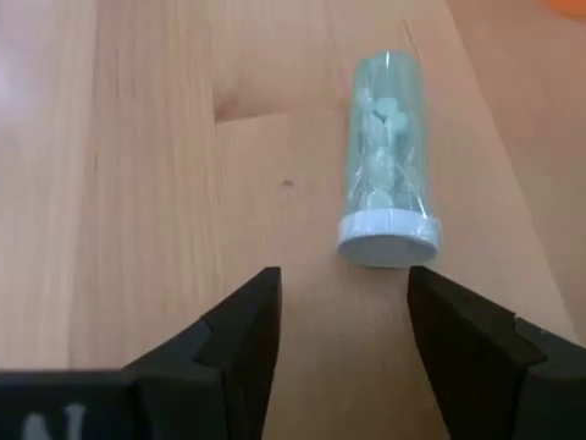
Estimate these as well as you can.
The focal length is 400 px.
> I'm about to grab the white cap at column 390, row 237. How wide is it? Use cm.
Approximately 2.4 cm
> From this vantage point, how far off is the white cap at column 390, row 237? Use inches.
Approximately 3.7 in
